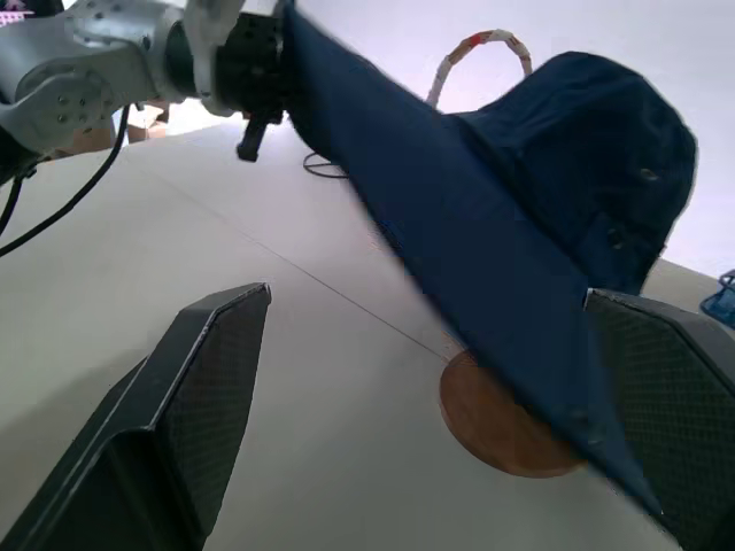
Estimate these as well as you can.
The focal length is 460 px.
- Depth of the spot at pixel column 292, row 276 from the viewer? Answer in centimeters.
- Its depth is about 51.8 cm.
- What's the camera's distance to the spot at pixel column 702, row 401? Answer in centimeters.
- That's 6.5 cm.
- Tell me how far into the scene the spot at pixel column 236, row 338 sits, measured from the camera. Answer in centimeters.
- 8.2 cm, roughly.
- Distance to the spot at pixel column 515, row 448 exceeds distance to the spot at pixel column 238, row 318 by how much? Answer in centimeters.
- 26.1 cm more distance.
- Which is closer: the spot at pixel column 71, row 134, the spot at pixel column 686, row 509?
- The spot at pixel column 686, row 509 is nearer the lens.
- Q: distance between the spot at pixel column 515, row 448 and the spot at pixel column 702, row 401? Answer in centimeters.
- Around 30.9 cm.
